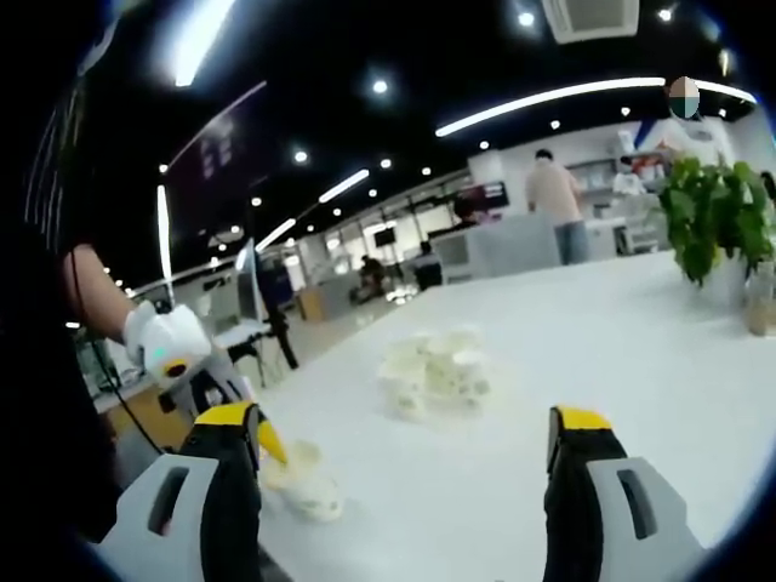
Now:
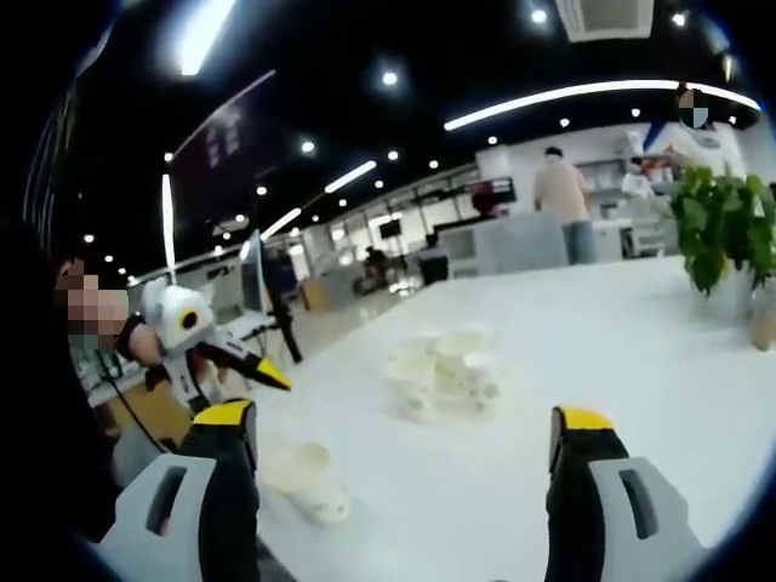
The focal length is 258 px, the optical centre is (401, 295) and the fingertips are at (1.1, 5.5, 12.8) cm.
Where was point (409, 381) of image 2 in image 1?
[399, 380]
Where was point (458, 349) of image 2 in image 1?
[448, 348]
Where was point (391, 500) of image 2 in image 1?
[383, 498]
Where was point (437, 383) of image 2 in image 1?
[427, 382]
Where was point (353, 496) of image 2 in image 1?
[348, 497]
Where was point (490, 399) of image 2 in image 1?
[481, 395]
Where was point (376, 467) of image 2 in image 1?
[369, 466]
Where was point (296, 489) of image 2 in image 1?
[287, 484]
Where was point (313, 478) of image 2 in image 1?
[304, 474]
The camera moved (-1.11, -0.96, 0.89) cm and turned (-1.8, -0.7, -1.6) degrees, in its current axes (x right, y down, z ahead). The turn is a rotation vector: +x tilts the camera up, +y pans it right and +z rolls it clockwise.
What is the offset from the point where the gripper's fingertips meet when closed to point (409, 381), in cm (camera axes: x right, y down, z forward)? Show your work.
Match in image 1: (399, 380)
Lens distortion: small
With the camera's turn undone = (399, 380) rotated by (1.8, 0.7, 1.6) degrees = (400, 371)
Disparity in y = 371 − 381 = -10 px
Pixels from centre = 371 − 295 = 76 px
Depth = (focal length × move down − pixels from centre × move ahead) / disparity = (258 × (-0.96) − 76 × 0.89) / (-10) = (-247.68 − 67.64) / (-10) = -315.32 / (-10) = 31.5 cm
Right of the camera ≈ 1.1 cm
Down from the camera ≈ 11.0 cm
Offset = (right, down, depth) − fingertips = (1.1, 11.0, 31.5) − (1.1, 5.5, 12.8) = (0.0, 5.5, 18.7) cm
If I closed now, would that point be between the fingertips? no
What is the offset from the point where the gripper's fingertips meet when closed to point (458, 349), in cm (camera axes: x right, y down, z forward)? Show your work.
Match in image 1: (448, 348)
Lens distortion: small
With the camera's turn undone = (448, 348) rotated by (1.8, 0.7, 1.6) degrees = (450, 341)
Disparity in x = 450 − 458 = -8 px, too small to triangulate
Depth by eye ≈ 36.2 cm
Right of the camera ≈ 8.3 cm
Down from the camera ≈ 7.9 cm
Offset = (right, down, depth) − fingertips = (8.3, 7.9, 36.2) − (1.1, 5.5, 12.8) = (7.2, 2.4, 23.4) cm
If I closed now, would that point be between the fingertips? no
